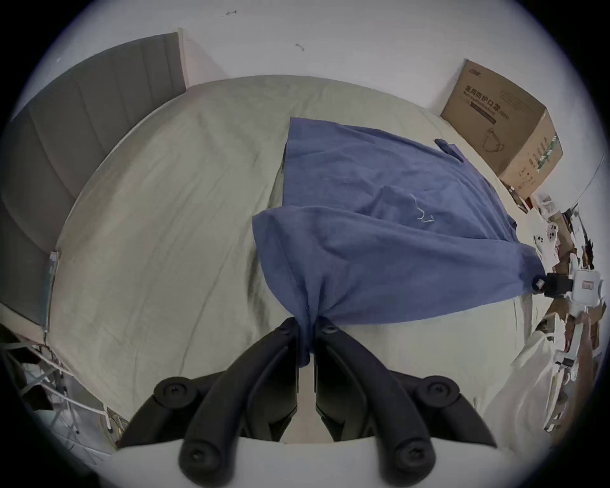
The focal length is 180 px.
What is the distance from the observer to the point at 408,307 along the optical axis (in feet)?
0.50

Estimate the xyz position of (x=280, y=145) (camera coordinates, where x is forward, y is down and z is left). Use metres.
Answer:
(0.266, -0.162, 0.040)

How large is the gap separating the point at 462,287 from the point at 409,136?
41.0cm

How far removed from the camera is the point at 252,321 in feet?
0.47

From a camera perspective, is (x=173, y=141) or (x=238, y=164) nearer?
(x=238, y=164)

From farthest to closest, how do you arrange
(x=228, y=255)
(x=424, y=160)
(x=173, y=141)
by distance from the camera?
1. (x=424, y=160)
2. (x=173, y=141)
3. (x=228, y=255)

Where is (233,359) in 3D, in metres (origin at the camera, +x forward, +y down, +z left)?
(0.124, 0.096, 0.059)

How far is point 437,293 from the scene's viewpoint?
0.16 meters

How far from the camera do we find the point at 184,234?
6.80 inches

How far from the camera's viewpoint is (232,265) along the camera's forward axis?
164 millimetres

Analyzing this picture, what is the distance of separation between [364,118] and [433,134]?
0.981ft

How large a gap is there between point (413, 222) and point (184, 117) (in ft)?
1.86

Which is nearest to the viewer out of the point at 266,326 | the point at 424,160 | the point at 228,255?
the point at 266,326

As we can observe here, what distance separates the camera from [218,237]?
0.18 metres

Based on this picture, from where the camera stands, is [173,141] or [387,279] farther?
[173,141]

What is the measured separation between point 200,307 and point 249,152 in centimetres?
22.8

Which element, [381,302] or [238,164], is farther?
[238,164]

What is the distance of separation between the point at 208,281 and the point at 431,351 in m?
0.24

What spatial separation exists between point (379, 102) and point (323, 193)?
621mm

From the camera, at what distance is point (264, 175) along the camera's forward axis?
0.741 ft

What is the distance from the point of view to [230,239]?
0.579ft

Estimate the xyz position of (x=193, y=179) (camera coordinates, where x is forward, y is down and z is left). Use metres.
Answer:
(0.214, -0.094, 0.158)

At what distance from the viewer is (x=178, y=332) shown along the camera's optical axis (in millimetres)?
126
